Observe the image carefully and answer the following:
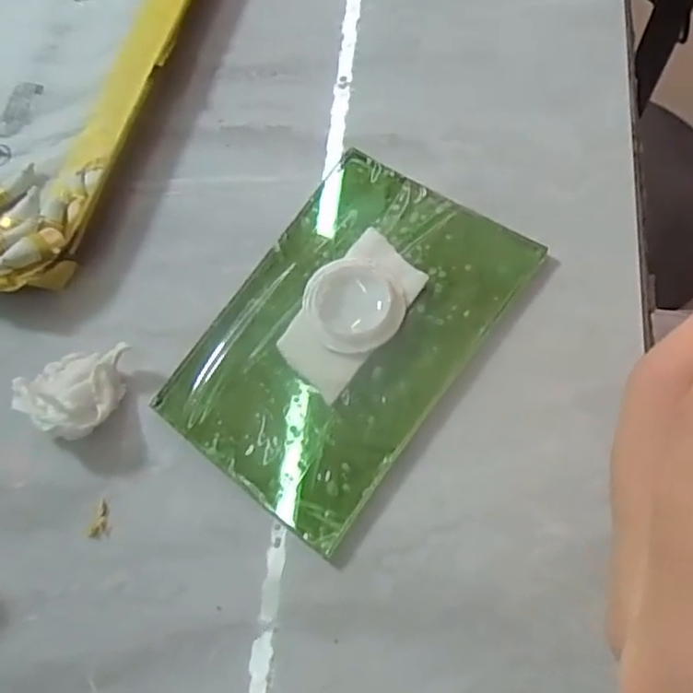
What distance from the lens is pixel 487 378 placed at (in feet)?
0.586

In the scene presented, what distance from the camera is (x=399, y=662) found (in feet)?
0.518

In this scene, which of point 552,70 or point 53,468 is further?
point 552,70

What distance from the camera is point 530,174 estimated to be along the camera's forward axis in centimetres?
20.3

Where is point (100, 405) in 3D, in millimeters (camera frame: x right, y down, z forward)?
(-66, 16, 177)

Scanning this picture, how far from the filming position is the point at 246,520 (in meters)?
0.172

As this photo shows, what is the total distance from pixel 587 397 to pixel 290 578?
0.091 meters

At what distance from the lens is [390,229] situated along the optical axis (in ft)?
0.638

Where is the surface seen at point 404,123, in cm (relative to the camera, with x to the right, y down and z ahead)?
(1.9, -7.3, 21.4)

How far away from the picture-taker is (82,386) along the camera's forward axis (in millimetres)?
177

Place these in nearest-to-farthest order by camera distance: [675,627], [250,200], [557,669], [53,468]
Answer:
[675,627]
[557,669]
[53,468]
[250,200]

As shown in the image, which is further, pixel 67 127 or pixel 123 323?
pixel 67 127

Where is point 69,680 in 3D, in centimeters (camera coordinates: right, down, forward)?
(-6.8, 8.2, 16.1)

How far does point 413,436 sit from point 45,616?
10.5 centimetres

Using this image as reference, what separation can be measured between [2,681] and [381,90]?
204 millimetres

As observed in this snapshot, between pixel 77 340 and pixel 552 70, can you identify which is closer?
pixel 77 340

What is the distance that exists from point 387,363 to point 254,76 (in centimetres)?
11.7

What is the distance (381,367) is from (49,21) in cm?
18.0

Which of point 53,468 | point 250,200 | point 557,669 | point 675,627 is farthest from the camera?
point 250,200

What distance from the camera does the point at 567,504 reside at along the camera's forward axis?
16.5 cm

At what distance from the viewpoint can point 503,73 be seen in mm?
220

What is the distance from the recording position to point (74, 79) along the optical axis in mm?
226

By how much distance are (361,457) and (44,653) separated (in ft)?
0.306
